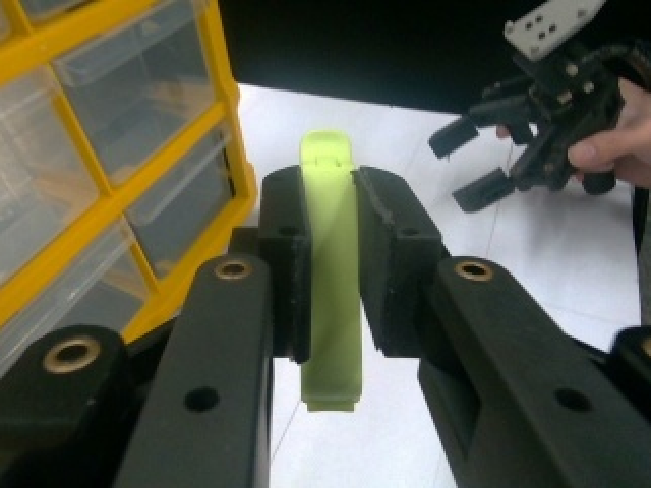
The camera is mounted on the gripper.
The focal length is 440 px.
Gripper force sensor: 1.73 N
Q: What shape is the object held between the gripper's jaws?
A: Long and narrow, like a strip
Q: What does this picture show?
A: A black gripper holds a long yellow-green plastic piece above a white surface, with a yellow-framed cabinet of clear drawers on the left and a hand holding another black gripper-like device on the right.
Q: Which is closer: the spot at [182, 265], the green clip @ [332, 275]?
A: green clip @ [332, 275]
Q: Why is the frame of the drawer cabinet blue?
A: It isn't blue; it's yellow.
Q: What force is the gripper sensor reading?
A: 1.73 N
